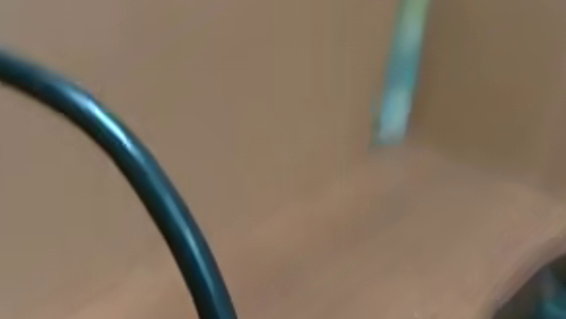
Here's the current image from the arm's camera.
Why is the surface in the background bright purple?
It isn't purple; it's brownish tan.
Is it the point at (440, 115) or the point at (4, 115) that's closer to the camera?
The point at (4, 115).
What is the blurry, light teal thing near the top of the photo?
A narrow strip, perhaps tape
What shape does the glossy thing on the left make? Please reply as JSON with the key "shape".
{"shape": "curved arc"}
